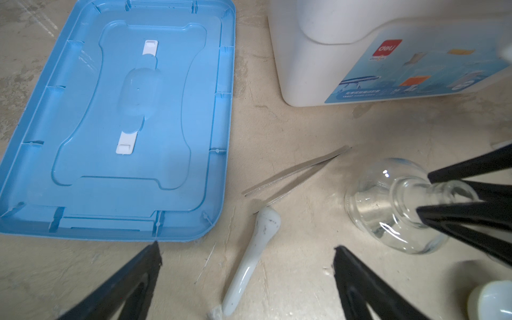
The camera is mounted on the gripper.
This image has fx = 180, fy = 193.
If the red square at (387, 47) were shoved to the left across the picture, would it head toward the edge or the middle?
The middle

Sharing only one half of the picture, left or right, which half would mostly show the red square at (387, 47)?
Right

